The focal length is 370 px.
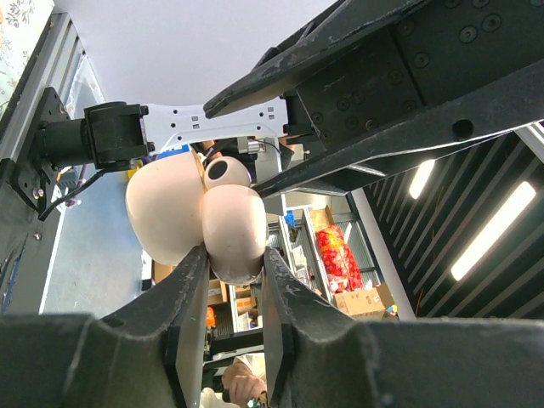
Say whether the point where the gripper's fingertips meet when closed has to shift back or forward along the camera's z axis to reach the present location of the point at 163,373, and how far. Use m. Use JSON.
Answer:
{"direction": "back", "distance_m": 0.092}

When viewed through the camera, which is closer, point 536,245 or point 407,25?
point 407,25

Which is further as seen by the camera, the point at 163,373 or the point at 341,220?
the point at 341,220

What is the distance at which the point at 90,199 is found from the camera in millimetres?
621

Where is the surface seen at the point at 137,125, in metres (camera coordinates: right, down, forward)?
(-0.173, -0.101, 0.454)

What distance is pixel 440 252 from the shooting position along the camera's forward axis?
362.8cm

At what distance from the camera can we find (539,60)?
0.136 m

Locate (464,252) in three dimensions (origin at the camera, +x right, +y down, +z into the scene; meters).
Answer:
(1.610, 0.407, 3.218)

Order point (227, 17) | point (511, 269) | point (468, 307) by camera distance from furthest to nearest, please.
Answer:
point (468, 307)
point (511, 269)
point (227, 17)

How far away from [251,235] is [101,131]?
0.399 m

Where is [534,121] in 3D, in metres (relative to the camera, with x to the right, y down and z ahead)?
(0.093, -0.030, 0.139)

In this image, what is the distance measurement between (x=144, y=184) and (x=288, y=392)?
8.8cm

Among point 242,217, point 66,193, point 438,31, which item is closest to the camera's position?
point 242,217

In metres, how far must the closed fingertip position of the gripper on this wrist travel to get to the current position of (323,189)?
0.056

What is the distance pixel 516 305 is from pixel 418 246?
1.194m

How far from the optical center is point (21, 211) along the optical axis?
1.329ft

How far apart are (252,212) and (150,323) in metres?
0.059

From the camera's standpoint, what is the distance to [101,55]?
2.351ft

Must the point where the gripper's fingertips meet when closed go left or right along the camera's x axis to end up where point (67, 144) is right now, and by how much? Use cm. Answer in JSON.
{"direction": "left", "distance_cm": 25.4}

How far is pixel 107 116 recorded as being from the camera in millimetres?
445

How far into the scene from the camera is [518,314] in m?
2.813

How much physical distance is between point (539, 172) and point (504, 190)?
37.8cm

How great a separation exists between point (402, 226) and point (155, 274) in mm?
3782

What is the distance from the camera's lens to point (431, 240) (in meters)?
3.770

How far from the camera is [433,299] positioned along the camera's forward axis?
388.2 centimetres

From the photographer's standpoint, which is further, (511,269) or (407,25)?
(511,269)

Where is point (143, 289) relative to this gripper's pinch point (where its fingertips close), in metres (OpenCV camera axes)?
(-0.296, 0.186, 0.706)
